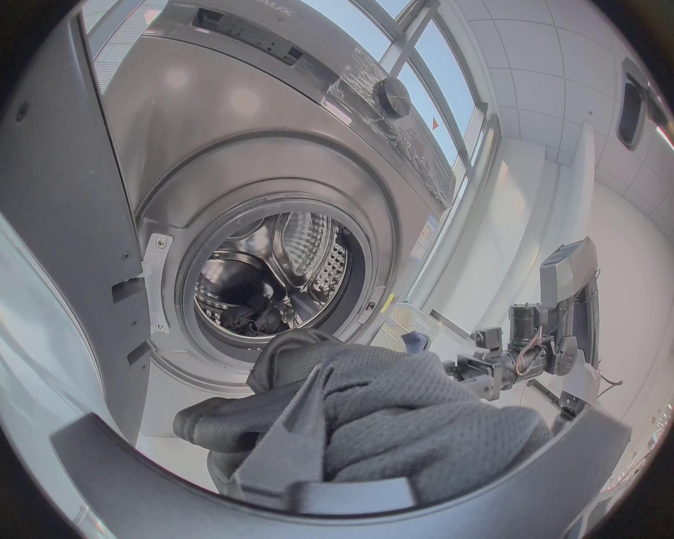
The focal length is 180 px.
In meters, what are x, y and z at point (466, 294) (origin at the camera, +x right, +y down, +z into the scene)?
(1.597, 0.317, 1.953)

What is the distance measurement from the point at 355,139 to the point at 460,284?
2367mm

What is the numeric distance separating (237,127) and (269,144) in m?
0.037

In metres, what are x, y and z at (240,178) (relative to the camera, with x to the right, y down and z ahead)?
(-0.098, -0.093, 0.163)

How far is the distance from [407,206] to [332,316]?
0.276 meters

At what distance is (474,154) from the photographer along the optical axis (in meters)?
1.616

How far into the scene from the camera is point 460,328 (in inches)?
78.36

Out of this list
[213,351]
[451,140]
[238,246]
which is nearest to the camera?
[213,351]

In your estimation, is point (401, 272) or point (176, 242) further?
point (401, 272)

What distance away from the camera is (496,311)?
1.848m

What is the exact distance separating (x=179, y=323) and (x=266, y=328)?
0.762ft

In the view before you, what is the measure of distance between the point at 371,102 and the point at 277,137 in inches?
4.98

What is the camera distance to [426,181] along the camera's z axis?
0.301 metres

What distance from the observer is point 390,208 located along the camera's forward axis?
293mm

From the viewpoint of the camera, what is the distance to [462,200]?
1790mm

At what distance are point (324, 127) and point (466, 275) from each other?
240.2 centimetres

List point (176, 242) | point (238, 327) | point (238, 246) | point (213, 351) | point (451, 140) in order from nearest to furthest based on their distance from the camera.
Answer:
point (176, 242)
point (213, 351)
point (238, 327)
point (238, 246)
point (451, 140)

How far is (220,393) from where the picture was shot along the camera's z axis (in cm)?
26.2

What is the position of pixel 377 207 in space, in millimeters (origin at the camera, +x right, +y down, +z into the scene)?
(66, -99, 282)

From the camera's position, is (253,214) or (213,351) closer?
(253,214)

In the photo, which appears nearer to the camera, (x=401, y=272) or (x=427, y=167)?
(x=427, y=167)

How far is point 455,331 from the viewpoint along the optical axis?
202.5 centimetres

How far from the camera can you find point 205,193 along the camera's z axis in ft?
0.492
